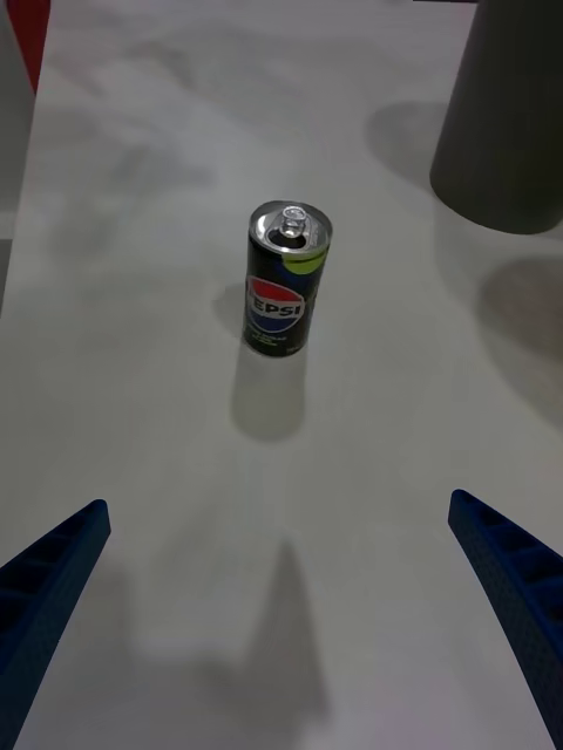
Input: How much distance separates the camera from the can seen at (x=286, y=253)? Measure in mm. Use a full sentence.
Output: Seen from the camera, the can seen at (x=286, y=253) lies at a depth of 265 mm.
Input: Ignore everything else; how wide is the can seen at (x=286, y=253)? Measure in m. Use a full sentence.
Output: The physical width of the can seen at (x=286, y=253) comes out to 0.046 m.
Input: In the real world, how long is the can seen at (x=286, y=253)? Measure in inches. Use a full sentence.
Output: Measured end to end, the can seen at (x=286, y=253) is approximately 4.2 in.
